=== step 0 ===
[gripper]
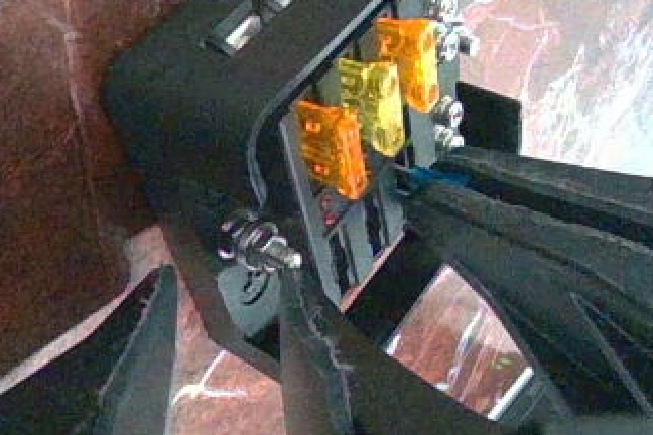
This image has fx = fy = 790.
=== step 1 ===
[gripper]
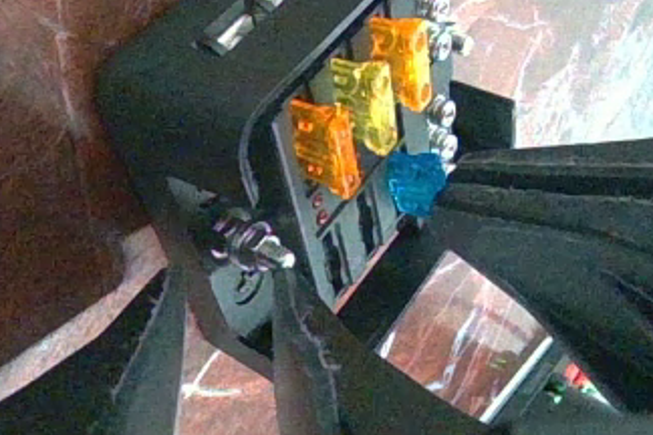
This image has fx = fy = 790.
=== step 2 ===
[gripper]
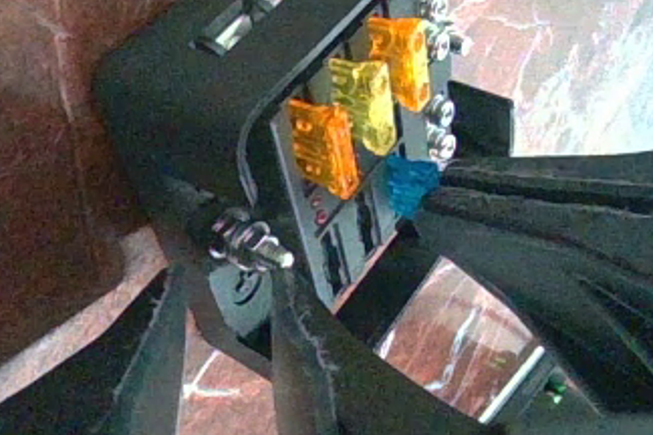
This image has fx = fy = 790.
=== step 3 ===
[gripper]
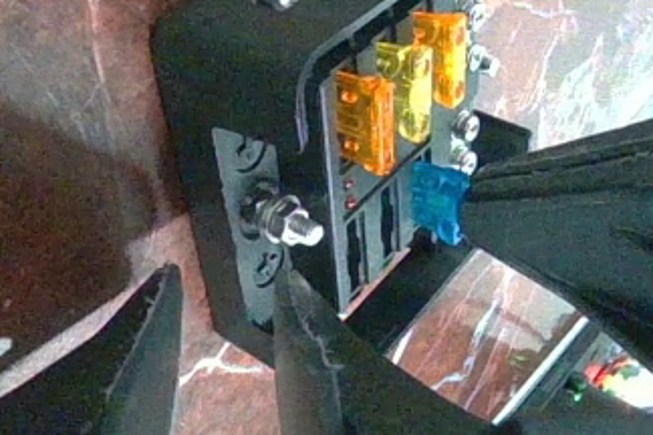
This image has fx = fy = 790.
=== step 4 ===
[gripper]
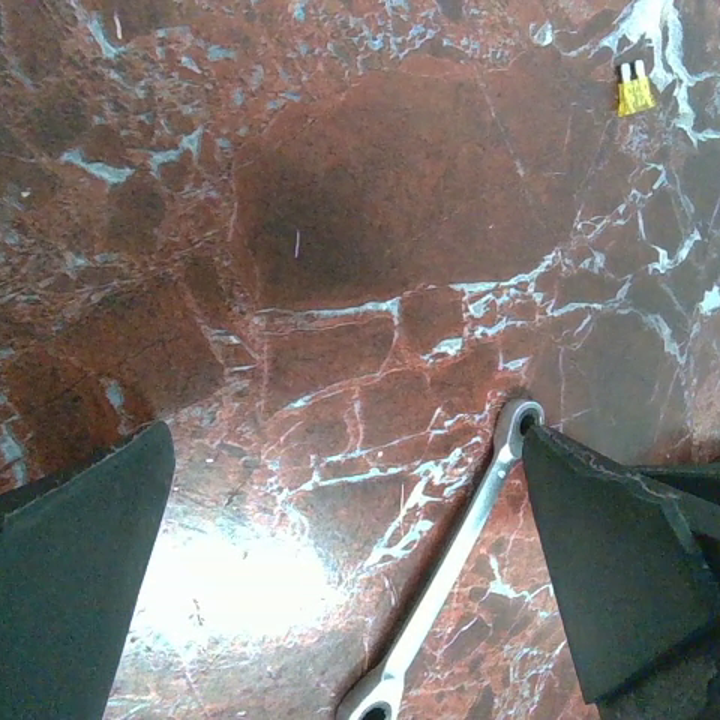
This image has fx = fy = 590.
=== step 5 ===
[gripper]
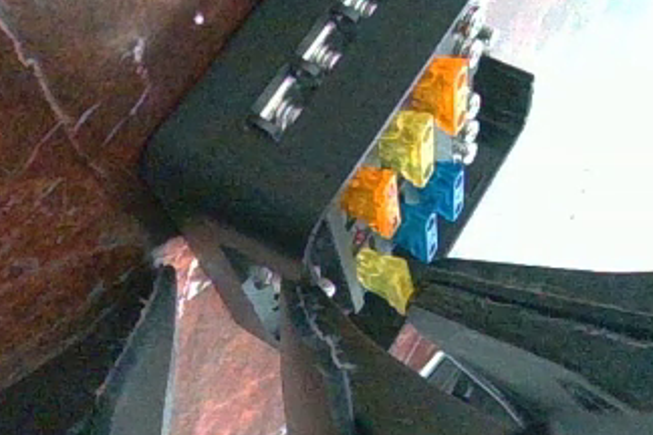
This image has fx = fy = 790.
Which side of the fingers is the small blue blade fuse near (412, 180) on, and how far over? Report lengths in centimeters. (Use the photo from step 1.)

The lateral move that lines the hand up with the small blue blade fuse near (412, 180) is 4.5 cm right.

